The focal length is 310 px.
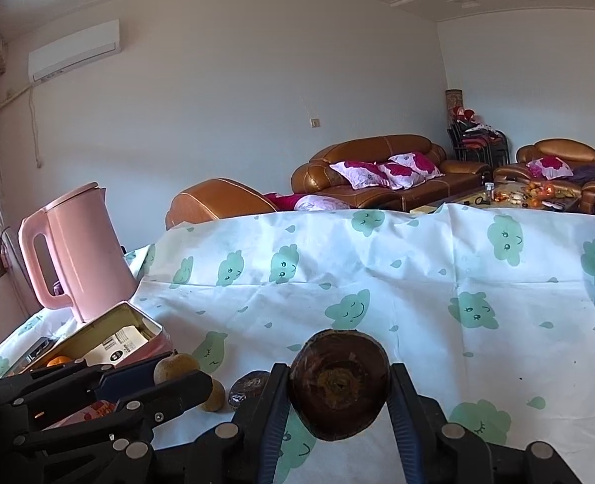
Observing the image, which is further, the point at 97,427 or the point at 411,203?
the point at 411,203

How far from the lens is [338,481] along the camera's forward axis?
13.0cm

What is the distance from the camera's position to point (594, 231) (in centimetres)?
24.1

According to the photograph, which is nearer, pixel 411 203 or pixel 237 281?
pixel 237 281

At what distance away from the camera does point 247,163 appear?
264.9 cm

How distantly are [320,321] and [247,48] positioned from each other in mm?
2908

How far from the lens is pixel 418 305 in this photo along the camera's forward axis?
10.41 inches

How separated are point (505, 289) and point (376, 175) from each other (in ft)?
7.693

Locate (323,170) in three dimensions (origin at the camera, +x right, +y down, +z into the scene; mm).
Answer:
(216, -636, 2656)

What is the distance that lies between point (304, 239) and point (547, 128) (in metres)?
4.211

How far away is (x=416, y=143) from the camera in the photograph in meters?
3.279

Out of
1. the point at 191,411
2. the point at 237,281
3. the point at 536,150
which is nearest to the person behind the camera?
the point at 191,411

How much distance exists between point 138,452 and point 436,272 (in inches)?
12.91

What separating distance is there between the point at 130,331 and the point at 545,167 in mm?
3579

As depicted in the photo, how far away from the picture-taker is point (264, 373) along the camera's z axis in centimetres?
20.7

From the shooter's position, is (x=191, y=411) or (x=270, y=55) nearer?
(x=191, y=411)

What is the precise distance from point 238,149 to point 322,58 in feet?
4.484

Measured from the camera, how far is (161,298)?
426mm

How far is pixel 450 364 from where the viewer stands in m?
0.183

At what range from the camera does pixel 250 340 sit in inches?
11.13

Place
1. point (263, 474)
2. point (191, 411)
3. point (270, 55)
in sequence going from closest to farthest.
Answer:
1. point (263, 474)
2. point (191, 411)
3. point (270, 55)

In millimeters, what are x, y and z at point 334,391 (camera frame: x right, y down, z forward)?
(12, 52, 97)

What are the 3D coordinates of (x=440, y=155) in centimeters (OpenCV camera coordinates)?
(169.0, -112.0, 336.4)
